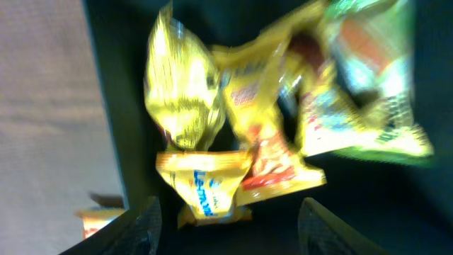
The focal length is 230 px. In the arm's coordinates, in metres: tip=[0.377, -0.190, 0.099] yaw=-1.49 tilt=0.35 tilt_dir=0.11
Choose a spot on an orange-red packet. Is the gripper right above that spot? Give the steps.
Orange-red packet: at (267, 159)
Where the gripper would land: (227, 165)
Gap right in the image ≈ 0.027 m
Gap up in the image ≈ 0.006 m
Image right, in the arm's axes = (cos(yaw), sin(yaw)) = (cos(-1.49), sin(-1.49)) = (0.081, -0.997)
Image up, in the arm's axes = (-sin(yaw), cos(yaw)) = (0.997, 0.081)
Move = gap right × image right + gap up × image up = 0.027 × (0.081, -0.997) + 0.006 × (0.997, 0.081) = (0.008, -0.026) m
Target = tip + move = (0.377, -0.190) + (0.008, -0.026) = (0.385, -0.216) m
Length of the move = √(0.008² + (-0.026)²) = 0.027 m
Lined up (within 0.02 m)? 0.027 ≥ 0.02, so no
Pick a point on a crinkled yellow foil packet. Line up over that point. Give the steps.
Crinkled yellow foil packet: at (182, 92)
Where the gripper would land: (227, 165)
Gap right in the image ≈ -0.034 m
Gap up in the image ≈ 0.051 m
Image right, in the arm's axes = (cos(yaw), sin(yaw)) = (cos(-1.49), sin(-1.49)) = (0.081, -0.997)
Image up, in the arm's axes = (-sin(yaw), cos(yaw)) = (0.997, 0.081)
Move = gap right × image right + gap up × image up = -0.034 × (0.081, -0.997) + 0.051 × (0.997, 0.081) = (0.048, 0.038) m
Target = tip + move = (0.377, -0.190) + (0.048, 0.038) = (0.425, -0.152) m
Length of the move = √(0.048² + 0.038²) = 0.061 m
Lined up to begin with (within 0.02 m)? 0.061 ≥ 0.02, so no
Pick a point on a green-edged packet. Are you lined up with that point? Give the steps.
Green-edged packet: at (364, 92)
Where the gripper would land: (227, 165)
Gap right in the image ≈ 0.103 m
Gap up in the image ≈ 0.053 m
Image right, in the arm's axes = (cos(yaw), sin(yaw)) = (cos(-1.49), sin(-1.49)) = (0.081, -0.997)
Image up, in the arm's axes = (-sin(yaw), cos(yaw)) = (0.997, 0.081)
Move = gap right × image right + gap up × image up = 0.103 × (0.081, -0.997) + 0.053 × (0.997, 0.081) = (0.061, -0.098) m
Target = tip + move = (0.377, -0.190) + (0.061, -0.098) = (0.438, -0.288) m
Length of the move = √(0.061² + (-0.098)²) = 0.115 m
Lined up (within 0.02 m)? 0.115 ≥ 0.02, so no
